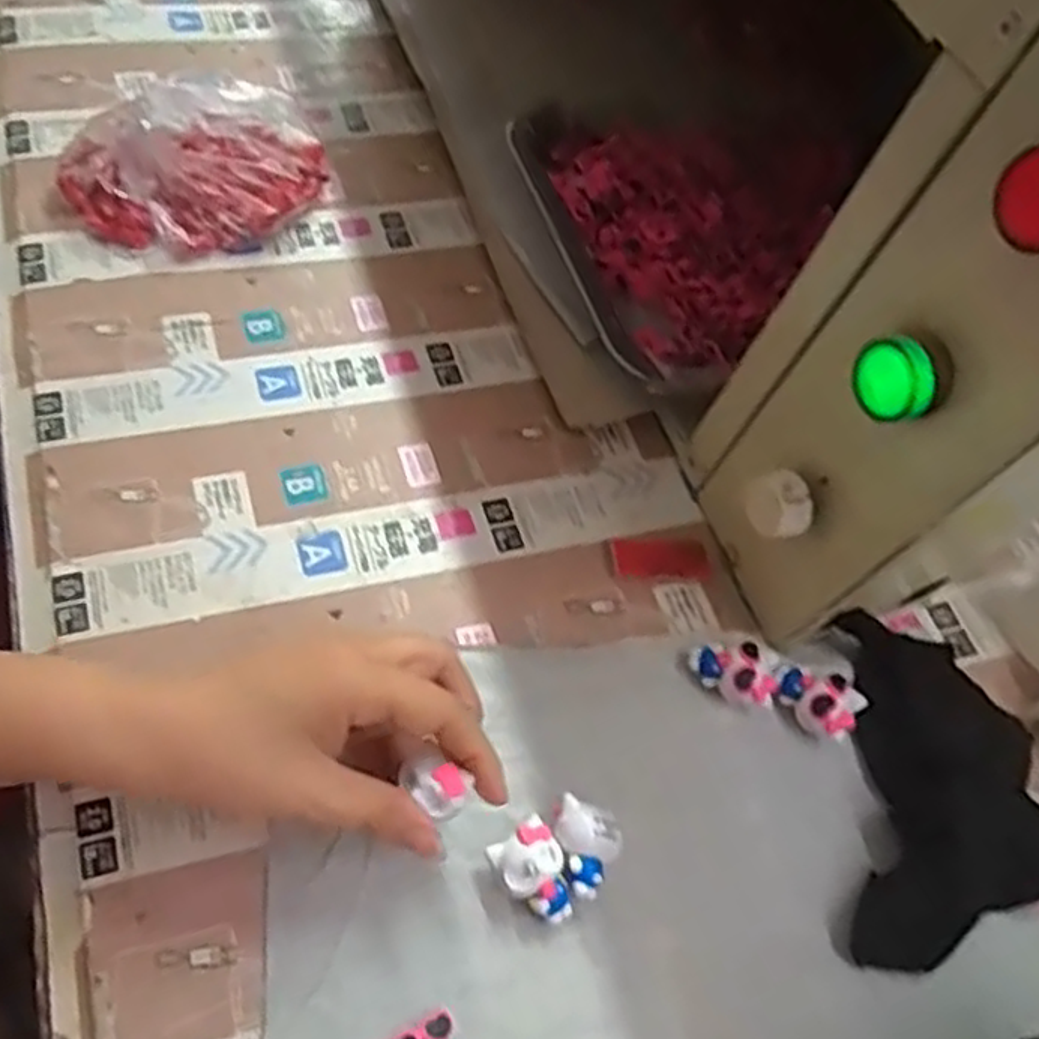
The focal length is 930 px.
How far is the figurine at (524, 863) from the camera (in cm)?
34.3
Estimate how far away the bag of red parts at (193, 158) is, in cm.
48.6
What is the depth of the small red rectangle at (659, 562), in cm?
42.9
